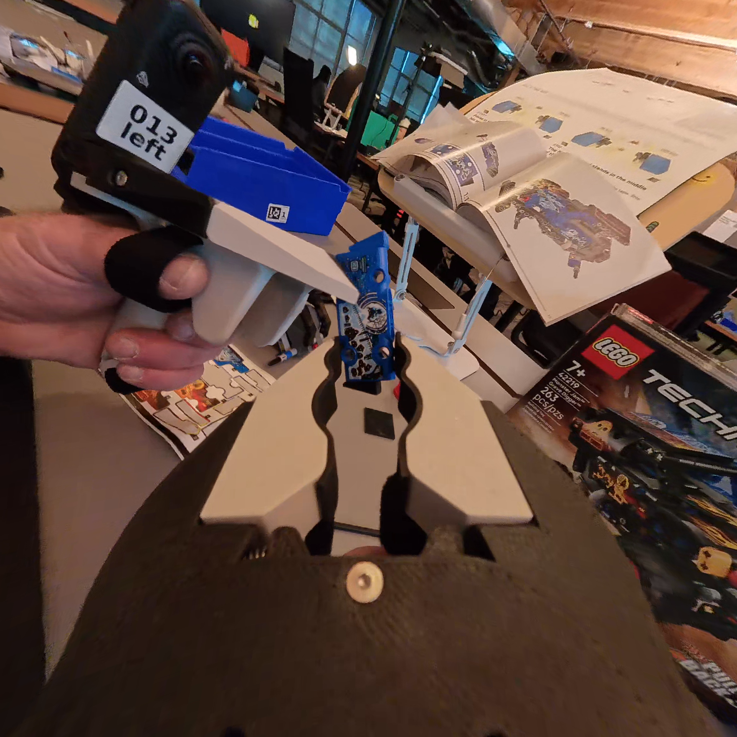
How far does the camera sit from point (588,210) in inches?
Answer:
11.5 in
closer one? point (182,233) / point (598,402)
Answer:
point (182,233)
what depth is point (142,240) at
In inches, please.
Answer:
5.0 in
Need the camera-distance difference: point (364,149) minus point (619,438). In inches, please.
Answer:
88.4 in
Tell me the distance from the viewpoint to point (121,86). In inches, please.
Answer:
5.8 in
